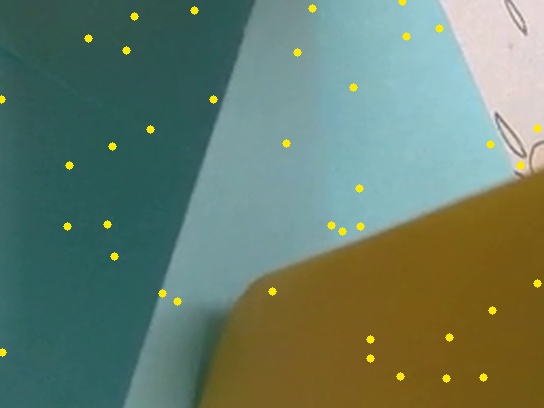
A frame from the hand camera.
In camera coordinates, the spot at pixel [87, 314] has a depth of 3.3 inches.
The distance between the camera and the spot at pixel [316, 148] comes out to 3.8 inches.
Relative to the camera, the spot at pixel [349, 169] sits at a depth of 3.9 inches.
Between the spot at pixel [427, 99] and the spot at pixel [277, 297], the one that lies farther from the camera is the spot at pixel [427, 99].
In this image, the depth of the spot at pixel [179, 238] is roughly 3.4 inches.
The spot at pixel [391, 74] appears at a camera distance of 4.0 inches.
